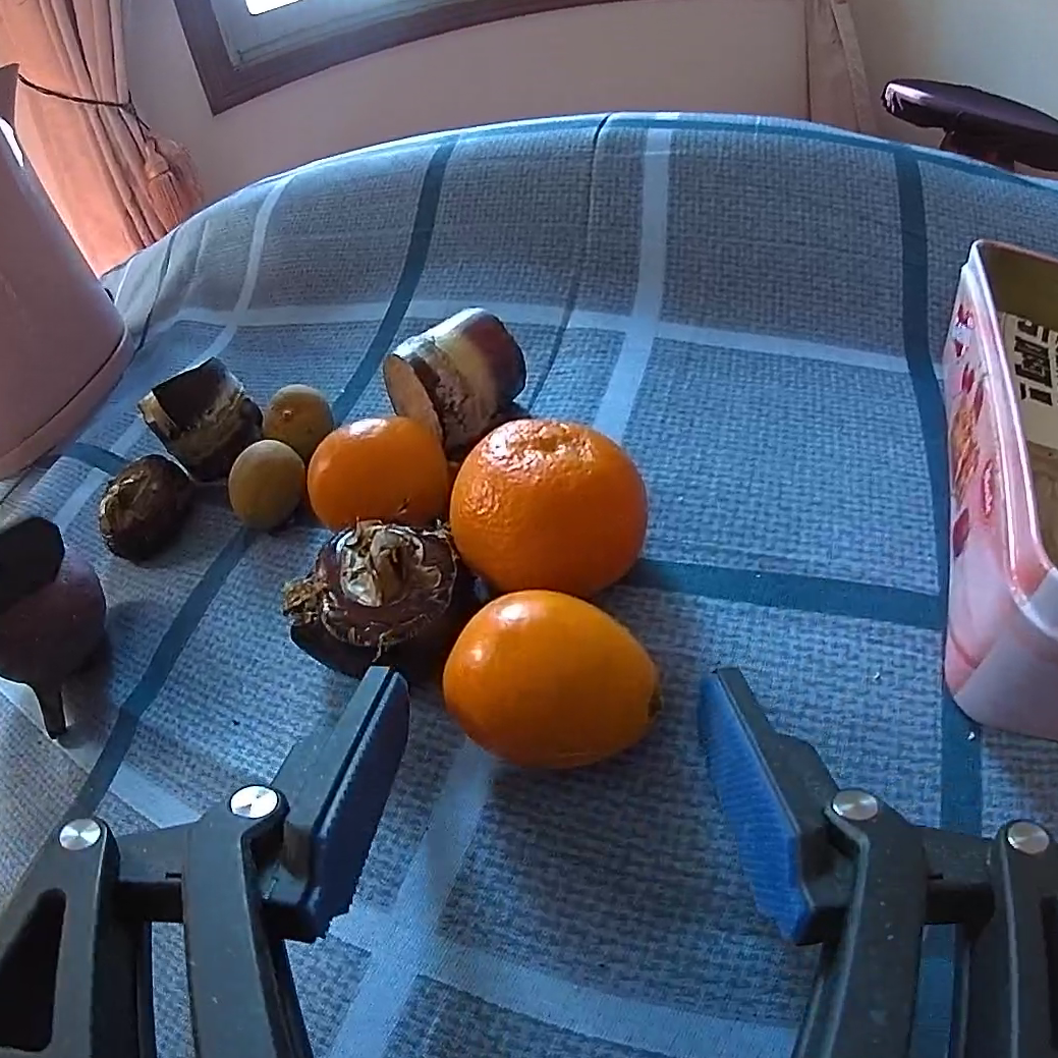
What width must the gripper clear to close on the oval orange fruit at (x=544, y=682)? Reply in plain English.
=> 3.8 centimetres wide.
